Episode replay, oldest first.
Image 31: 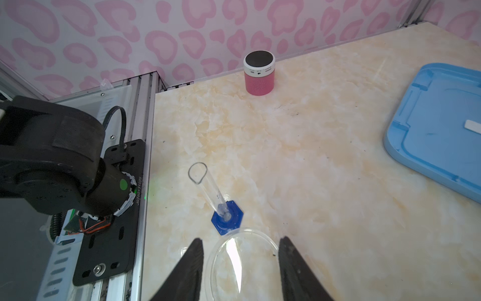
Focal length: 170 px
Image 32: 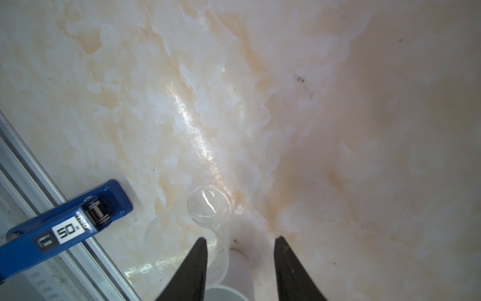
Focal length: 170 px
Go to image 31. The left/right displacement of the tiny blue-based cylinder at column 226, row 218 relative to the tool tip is 14 mm left.
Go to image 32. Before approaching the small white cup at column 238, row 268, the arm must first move 0 mm right and 47 mm down.
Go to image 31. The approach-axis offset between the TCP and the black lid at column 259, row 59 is 299 mm.
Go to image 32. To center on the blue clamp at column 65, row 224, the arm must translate left.
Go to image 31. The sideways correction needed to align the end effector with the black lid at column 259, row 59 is 44 mm right.
